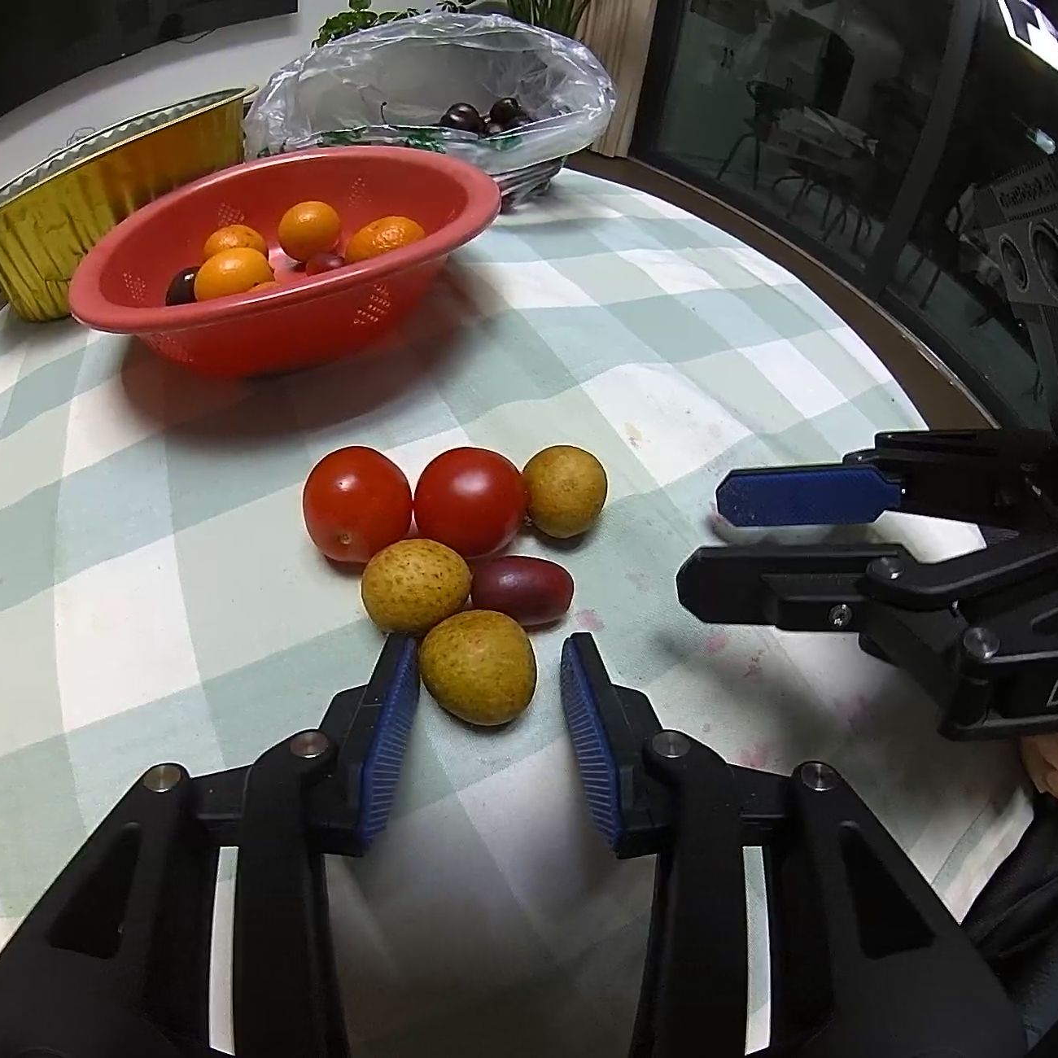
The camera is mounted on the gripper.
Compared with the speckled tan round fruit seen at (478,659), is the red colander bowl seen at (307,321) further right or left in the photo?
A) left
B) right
A)

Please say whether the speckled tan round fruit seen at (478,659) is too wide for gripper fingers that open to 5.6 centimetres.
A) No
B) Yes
A)

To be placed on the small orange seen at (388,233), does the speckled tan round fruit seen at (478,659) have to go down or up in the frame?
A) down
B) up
B)

